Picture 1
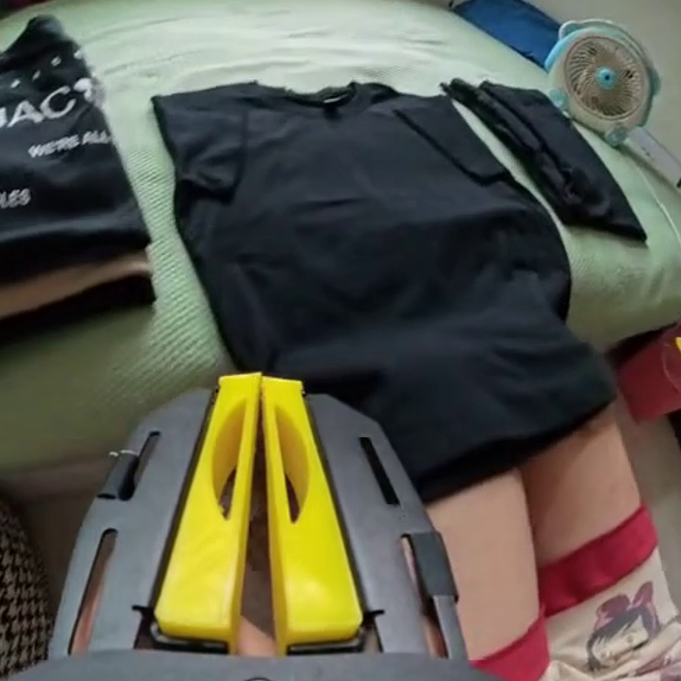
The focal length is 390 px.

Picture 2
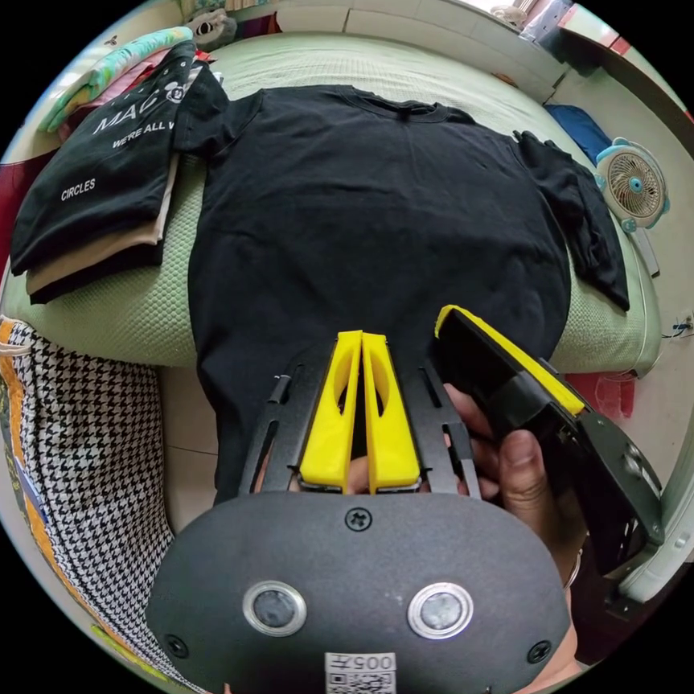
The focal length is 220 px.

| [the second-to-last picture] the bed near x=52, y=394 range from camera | 32.1 centimeters |
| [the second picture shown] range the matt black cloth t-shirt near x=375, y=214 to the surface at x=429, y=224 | 6.7 centimeters |
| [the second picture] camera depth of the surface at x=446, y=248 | 24.0 centimeters |
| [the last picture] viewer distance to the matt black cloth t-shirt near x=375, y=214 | 24.5 centimeters |
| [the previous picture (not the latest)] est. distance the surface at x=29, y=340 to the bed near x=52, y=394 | 6.3 centimeters |
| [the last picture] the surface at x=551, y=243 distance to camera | 25.1 centimeters |
